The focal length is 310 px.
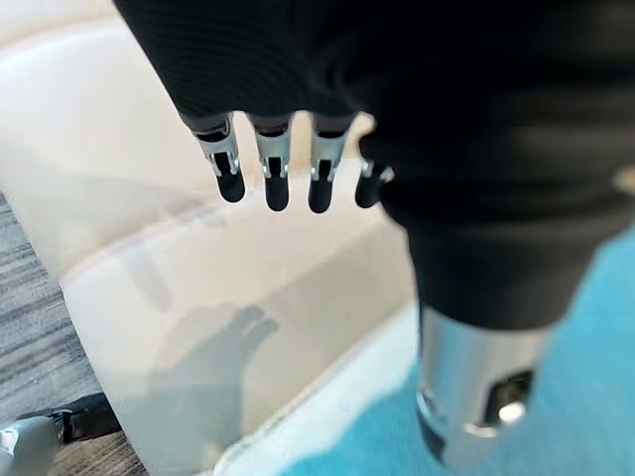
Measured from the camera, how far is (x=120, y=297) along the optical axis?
229 millimetres

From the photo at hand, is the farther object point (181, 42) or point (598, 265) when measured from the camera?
point (598, 265)

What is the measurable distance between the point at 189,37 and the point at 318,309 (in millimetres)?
221

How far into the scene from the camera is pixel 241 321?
0.238 meters

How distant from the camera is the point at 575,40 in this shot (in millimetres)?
39

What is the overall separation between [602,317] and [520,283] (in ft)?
0.531

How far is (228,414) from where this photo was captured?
0.226 metres

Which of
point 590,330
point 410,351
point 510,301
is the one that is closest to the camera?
point 510,301

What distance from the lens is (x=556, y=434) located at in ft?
0.443

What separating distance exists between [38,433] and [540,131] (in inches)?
28.81

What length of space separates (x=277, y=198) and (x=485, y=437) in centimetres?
16.3

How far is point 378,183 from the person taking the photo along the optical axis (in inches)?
5.95

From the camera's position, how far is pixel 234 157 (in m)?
0.154

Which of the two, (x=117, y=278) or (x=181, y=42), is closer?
(x=181, y=42)

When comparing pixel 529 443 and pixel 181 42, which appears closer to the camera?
pixel 181 42

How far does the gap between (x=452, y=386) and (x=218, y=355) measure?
19.7 cm

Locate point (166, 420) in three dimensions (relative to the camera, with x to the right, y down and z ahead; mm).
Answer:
(-110, 115, 219)

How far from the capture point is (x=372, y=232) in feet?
1.002

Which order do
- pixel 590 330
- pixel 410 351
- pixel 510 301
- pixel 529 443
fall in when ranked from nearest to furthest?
pixel 510 301 → pixel 529 443 → pixel 590 330 → pixel 410 351

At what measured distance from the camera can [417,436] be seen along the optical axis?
0.175 m

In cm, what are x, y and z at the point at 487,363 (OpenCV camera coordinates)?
(3.3, 2.1, 6.3)

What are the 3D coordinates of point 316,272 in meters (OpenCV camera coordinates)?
(-0.007, 0.014, 0.271)

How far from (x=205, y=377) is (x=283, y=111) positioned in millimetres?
203
